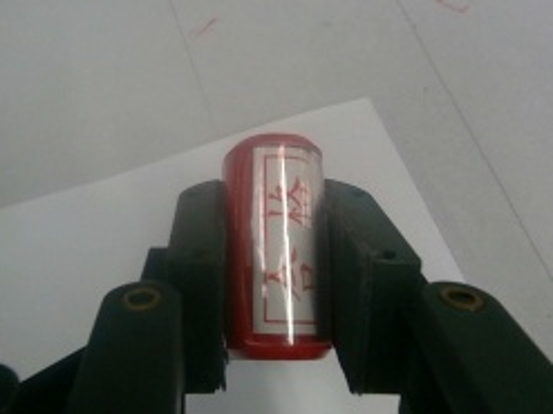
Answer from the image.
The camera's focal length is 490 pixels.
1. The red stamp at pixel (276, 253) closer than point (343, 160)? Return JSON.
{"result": true}
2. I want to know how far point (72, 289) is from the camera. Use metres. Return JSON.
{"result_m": 0.152}
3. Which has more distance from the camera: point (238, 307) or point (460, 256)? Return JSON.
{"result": "point (460, 256)"}
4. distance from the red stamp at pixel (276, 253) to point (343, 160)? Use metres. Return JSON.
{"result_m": 0.087}
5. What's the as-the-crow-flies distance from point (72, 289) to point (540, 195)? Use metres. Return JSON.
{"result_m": 0.166}
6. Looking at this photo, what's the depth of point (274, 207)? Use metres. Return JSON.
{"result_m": 0.094}
